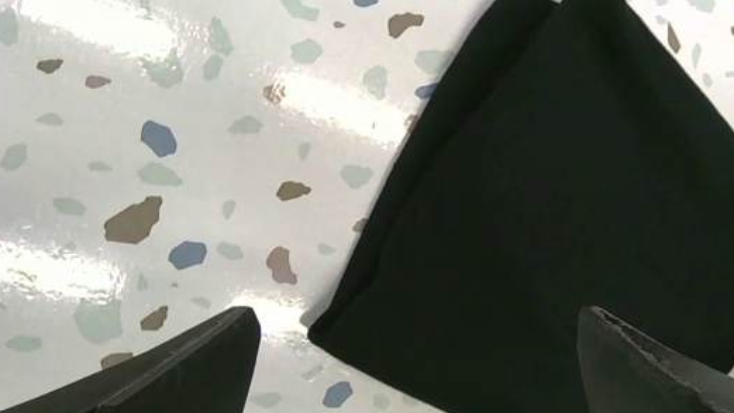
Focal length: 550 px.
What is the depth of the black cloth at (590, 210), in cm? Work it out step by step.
Real span ≈ 23.1 cm
Opposite edges: (433, 403), (694, 85)
Apparent span = sqrt((694 - 433)^2 + (403 - 85)^2) = 411 px
Distance from the camera = focal length * real span / apparent span = 550 * 23.1 / 411 = 30.9 cm
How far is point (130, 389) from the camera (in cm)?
8.9
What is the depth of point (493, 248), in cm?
28.7
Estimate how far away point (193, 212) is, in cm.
24.0
